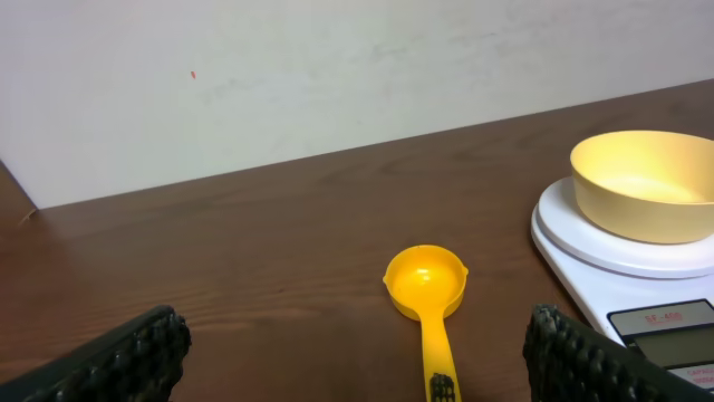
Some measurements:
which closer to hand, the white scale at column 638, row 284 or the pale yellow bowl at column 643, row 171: white scale
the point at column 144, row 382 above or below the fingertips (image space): below
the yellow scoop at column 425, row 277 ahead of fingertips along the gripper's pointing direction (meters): 0.189
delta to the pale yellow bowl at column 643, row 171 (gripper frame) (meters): 0.258 right, 0.046 down, 0.234 forward
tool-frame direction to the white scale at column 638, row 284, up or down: down
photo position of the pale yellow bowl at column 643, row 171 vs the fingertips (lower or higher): higher
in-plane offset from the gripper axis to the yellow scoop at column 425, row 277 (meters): 0.059 right, 0.130 down
